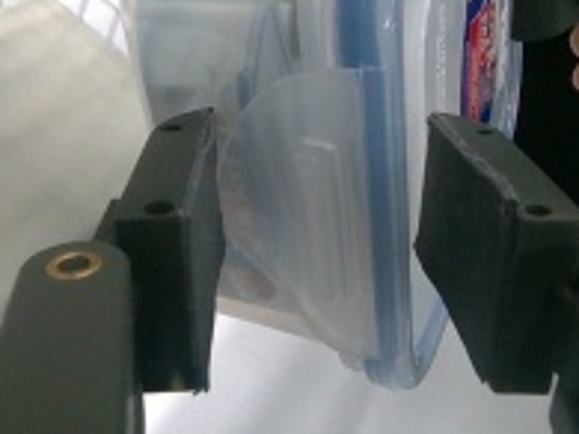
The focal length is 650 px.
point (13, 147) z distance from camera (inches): 13
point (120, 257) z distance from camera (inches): 3
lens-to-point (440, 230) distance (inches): 4
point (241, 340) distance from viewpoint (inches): 14
